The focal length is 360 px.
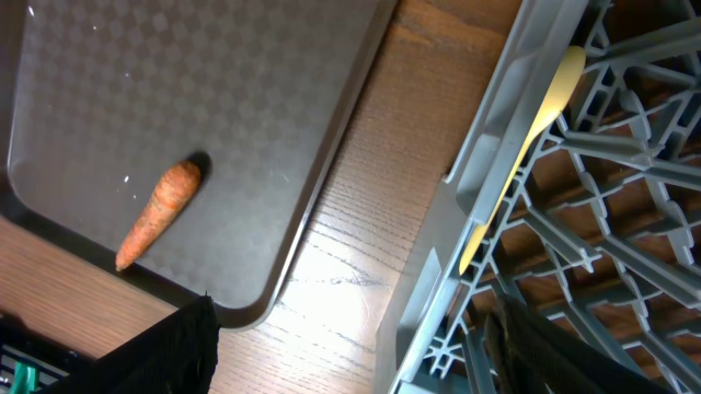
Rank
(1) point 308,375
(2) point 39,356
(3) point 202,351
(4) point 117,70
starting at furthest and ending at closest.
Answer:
(2) point 39,356 → (1) point 308,375 → (4) point 117,70 → (3) point 202,351

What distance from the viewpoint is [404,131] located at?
259mm

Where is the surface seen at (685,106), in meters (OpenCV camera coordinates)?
(0.199, -0.052, 0.208)

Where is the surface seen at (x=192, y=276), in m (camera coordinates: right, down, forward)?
(-0.138, 0.072, 0.316)

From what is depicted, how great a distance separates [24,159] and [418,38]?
1.194 feet

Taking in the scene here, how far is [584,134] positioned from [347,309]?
0.212 m

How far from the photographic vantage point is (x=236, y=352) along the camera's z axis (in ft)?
1.081

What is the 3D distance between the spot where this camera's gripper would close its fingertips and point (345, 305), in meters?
0.211

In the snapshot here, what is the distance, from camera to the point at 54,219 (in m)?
0.333

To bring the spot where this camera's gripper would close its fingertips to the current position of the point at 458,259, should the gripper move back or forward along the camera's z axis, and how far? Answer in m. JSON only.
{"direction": "forward", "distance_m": 0.074}

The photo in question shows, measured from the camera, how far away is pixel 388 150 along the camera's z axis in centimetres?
26.4

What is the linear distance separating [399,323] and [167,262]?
0.217 meters

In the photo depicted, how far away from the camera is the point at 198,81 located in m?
0.277

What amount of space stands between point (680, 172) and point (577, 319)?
0.109m

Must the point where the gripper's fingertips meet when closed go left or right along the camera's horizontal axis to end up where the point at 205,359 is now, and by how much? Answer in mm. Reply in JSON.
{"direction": "left", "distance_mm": 35}

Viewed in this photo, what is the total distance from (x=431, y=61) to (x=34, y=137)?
1.147ft

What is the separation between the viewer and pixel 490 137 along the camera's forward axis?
17.5cm

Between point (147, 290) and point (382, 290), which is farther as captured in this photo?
point (147, 290)

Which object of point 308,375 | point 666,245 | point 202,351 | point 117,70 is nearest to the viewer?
point 202,351

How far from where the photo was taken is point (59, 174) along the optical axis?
0.321 m

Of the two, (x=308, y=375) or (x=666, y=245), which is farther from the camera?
(x=308, y=375)

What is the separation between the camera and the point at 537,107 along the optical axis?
14.8 cm

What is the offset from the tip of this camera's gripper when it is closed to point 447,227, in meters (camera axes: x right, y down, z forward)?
(0.056, -0.017, 0.104)

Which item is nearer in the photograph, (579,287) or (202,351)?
(202,351)

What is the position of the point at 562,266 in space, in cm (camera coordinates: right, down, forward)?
(14.2, 4.7, 23.3)

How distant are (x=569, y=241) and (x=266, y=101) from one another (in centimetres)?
21.8

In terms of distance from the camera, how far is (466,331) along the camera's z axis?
265 millimetres
